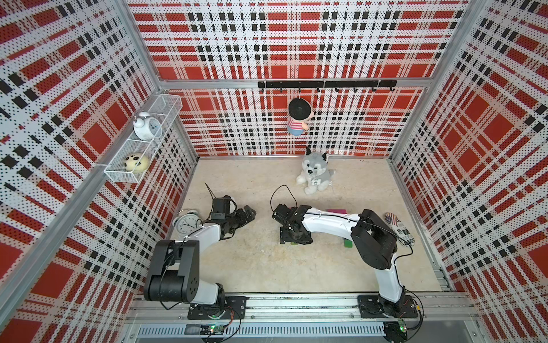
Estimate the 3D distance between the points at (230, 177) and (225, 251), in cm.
41.9
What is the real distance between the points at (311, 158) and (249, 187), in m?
0.372
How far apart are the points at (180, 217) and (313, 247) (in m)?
0.599
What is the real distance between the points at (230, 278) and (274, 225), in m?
0.278
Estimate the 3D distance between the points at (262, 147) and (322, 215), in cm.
75.0
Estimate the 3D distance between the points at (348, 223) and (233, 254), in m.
0.551
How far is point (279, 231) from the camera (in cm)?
94.6
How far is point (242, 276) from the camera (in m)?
0.827
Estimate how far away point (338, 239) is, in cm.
92.5
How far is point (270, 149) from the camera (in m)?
1.271
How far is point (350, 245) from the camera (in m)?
0.901
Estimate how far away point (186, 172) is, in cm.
120.2
